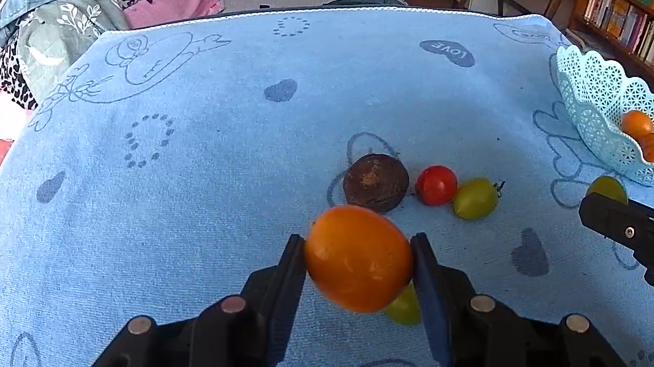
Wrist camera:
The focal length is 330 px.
**i need to know: does the blue patterned cloth at (203,181) go farther from the camera or closer to the camera when it's moved to the orange tomato at (359,258)?**
Closer

**In the image, to move the blue patterned cloth at (203,181) to the orange tomato at (359,258), is the direction down or up?**
Down

**Would a finger opening of 0.053 meters be wide enough for the orange tomato at (359,258)? (Y/N)**
Y

